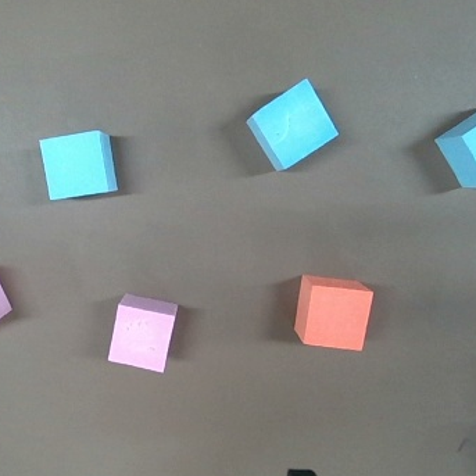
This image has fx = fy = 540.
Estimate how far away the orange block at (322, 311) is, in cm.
53.3
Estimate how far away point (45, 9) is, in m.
0.550
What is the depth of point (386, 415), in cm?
62.0
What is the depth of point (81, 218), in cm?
59.5
